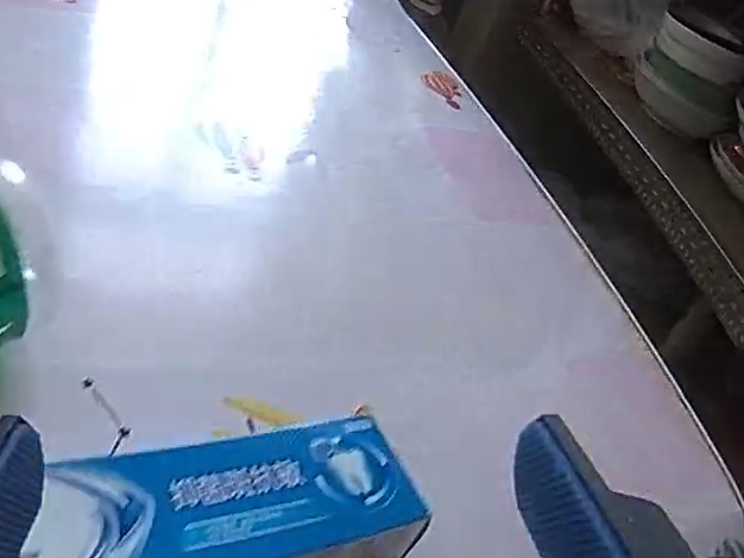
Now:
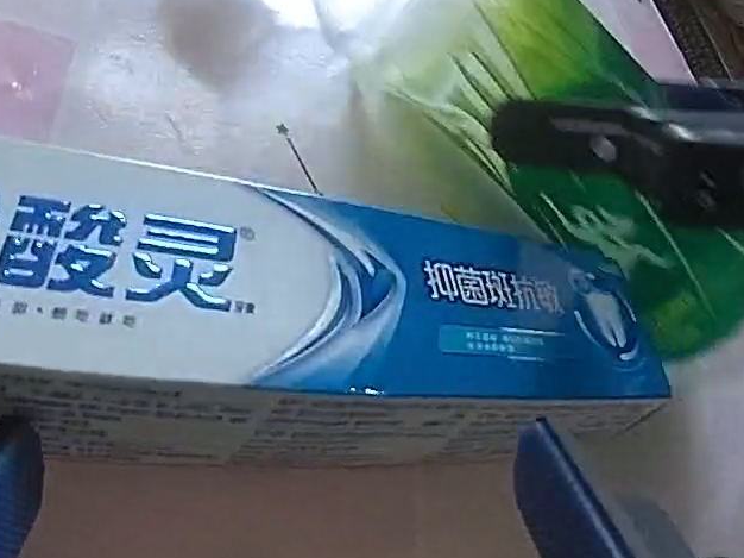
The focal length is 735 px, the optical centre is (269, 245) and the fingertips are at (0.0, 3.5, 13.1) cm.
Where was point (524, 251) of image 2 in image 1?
[268, 442]
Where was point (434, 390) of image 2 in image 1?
out of view
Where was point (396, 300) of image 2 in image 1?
[146, 520]
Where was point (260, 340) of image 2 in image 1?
out of view
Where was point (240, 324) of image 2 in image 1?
out of view
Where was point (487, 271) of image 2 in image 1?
[229, 471]
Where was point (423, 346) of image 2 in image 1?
[170, 549]
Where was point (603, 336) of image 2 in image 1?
[347, 489]
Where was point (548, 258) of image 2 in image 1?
[292, 440]
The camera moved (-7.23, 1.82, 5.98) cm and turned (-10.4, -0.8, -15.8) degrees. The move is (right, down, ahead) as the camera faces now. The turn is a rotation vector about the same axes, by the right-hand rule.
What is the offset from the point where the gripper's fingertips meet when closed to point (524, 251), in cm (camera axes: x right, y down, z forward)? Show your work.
Match in image 1: (268, 442)
Lens distortion: small
Corrected for the turn = (268, 442) rotated by (10.4, 0.8, 15.8) degrees = (244, 300)
Disparity in x = 244 - 524 = -280 px
Pixels from centre = 244 - 269 = -25 px
Depth = (focal length * move right - pixels from centre * move ahead) / disparity = (735 * (-7.23) - (-25) * 5.98) / (-280) = (-5314.05 - (-149.5)) / (-280) = -5164.55 / (-280) = 18.4 cm
Right of the camera ~ 6.7 cm
Down from the camera ~ 0.2 cm
From the fingertips = (right, down, depth) - fingertips = (6.7, 0.2, 18.4) - (0.0, 3.5, 13.1) = (6.7, -3.3, 5.3) cm
Between the fingers? no
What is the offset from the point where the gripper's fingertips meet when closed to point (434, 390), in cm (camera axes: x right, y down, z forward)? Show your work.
Match in image 1: out of view, so can't triangulate
Depth ~ 13.8 cm
Right of the camera = (x - centre x) * depth / focal length = (434 - 269) * 13.8 / 735 = 3.1 cm
Down from the camera = (y - centre y) * depth / focal length = (390 - 245) * 13.8 / 735 = 2.7 cm
From the fingertips = (right, down, depth) - fingertips = (3.1, 2.7, 13.8) - (0.0, 3.5, 13.1) = (3.1, -0.8, 0.7) cm
Between the fingers? maybe
